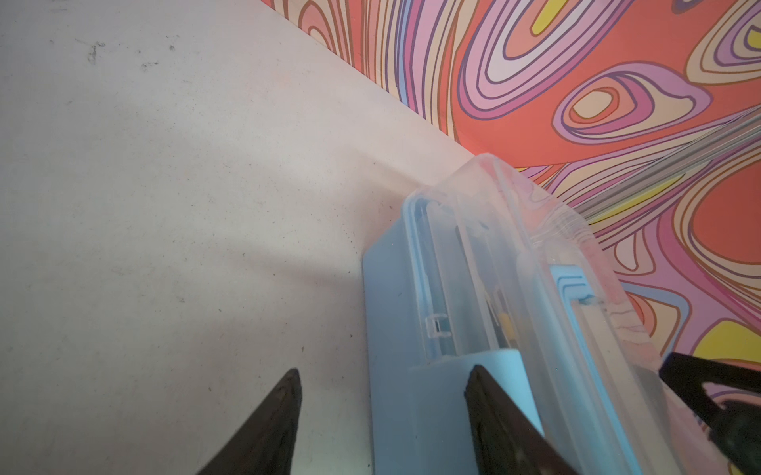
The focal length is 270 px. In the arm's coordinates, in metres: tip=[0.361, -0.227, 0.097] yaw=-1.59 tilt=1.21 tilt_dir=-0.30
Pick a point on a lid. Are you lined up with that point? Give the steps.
Lid: at (516, 282)
Going straight down, the gripper lands at: (289, 411)
Offset right in the picture ≈ 0.054 m
Offset up in the picture ≈ 0.041 m
Picture right, in the arm's axes = (cos(yaw), sin(yaw)) = (cos(-1.59), sin(-1.59)) = (-0.019, -1.000)
Picture up, in the arm's axes = (-sin(yaw), cos(yaw)) = (1.000, -0.019)
Move = offset right × picture right + offset up × picture up = 0.054 × (-0.019, -1.000) + 0.041 × (1.000, -0.019) = (0.040, -0.055) m
Target = tip + move = (0.361, -0.227) + (0.040, -0.055) = (0.401, -0.282) m
Length of the move = √(0.040² + (-0.055)²) = 0.068 m
Lined up (within 0.02 m)? 0.068 ≥ 0.02, so no
